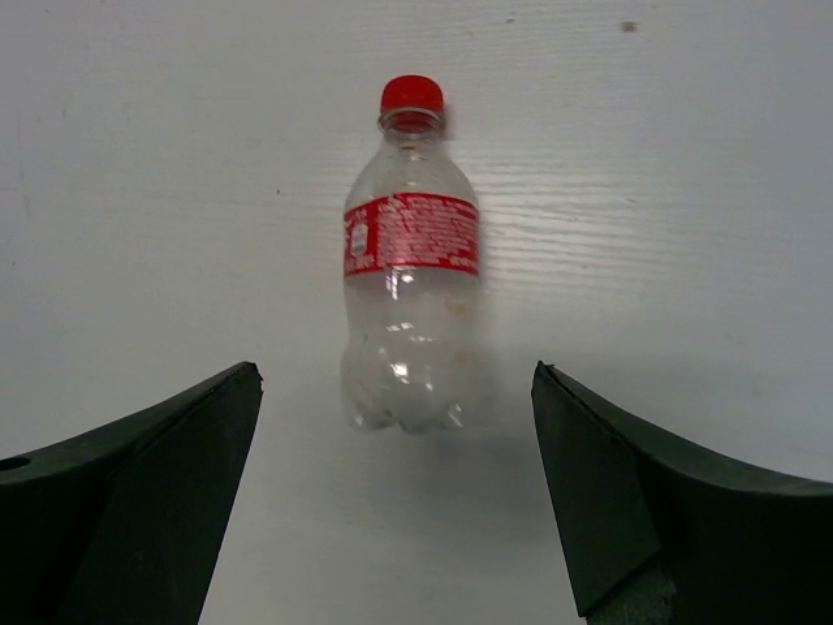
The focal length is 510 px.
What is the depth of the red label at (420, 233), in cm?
22.0
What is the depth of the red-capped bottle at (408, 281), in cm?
22.7
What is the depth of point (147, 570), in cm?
8.8
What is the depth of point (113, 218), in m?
0.290
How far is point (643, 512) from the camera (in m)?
0.079
